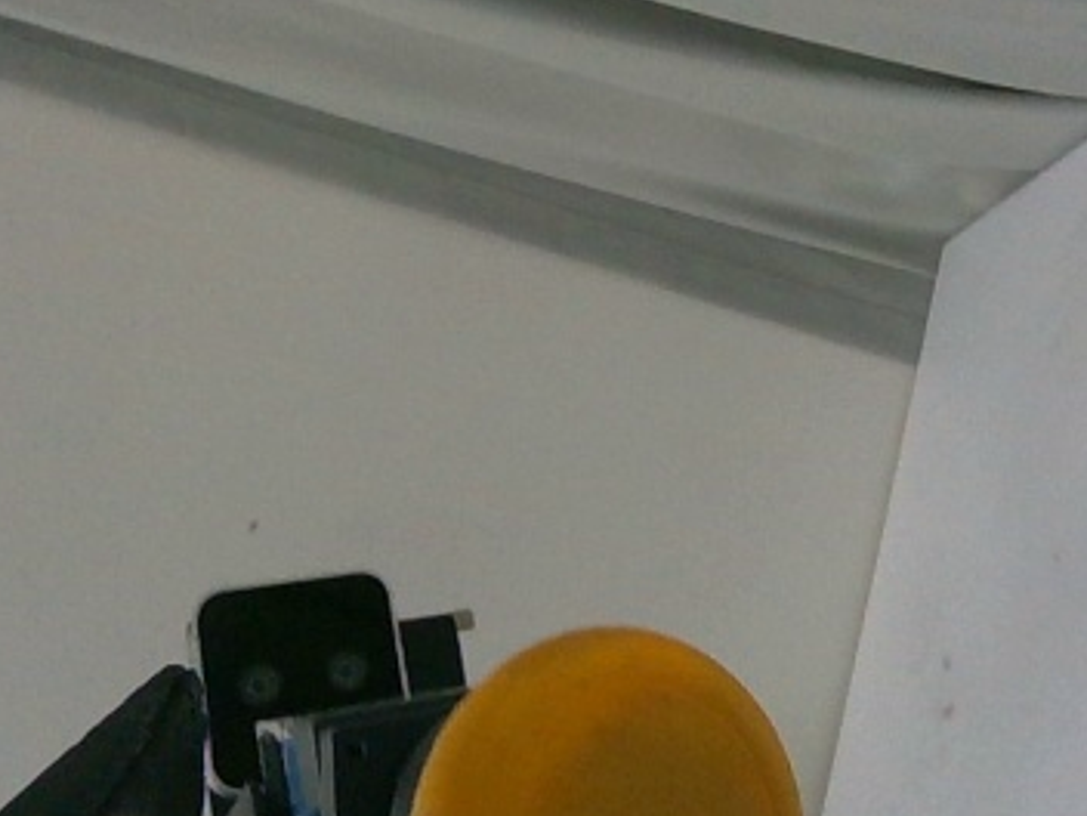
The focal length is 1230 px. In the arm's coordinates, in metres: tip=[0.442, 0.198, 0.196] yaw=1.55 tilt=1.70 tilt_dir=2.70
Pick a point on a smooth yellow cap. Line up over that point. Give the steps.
Smooth yellow cap: pixel (606, 811)
Spot straight below the gripper: (653, 671)
Offset right in the picture ≈ -0.008 m
Offset up in the picture ≈ -0.009 m
Picture right, in the arm's axes = (cos(yaw), sin(yaw)) = (cos(1.55), sin(1.55)) = (0.021, 1.000)
Picture up, in the arm's axes = (-sin(yaw), cos(yaw)) = (-1.000, 0.021)
Move = offset right * picture right + offset up * picture up = -0.008 * (0.021, 1.000) + (-0.009) * (-1.000, 0.021) = (0.009, -0.008) m
Target = tip + move = (0.442, 0.198) + (0.009, -0.008) = (0.451, 0.190) m
Length of the move = sqrt(0.009^2 + (-0.008)^2) = 0.012 m
Already lined up (within 0.02 m)? 0.012 < 0.02, so yes
